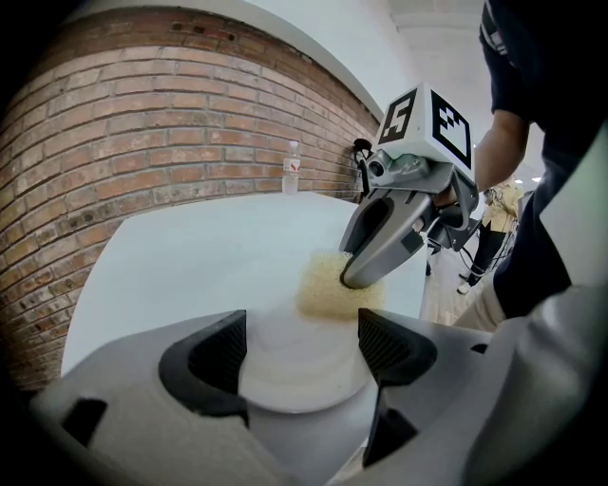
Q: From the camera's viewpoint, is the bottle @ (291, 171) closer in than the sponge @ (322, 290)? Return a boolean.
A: false
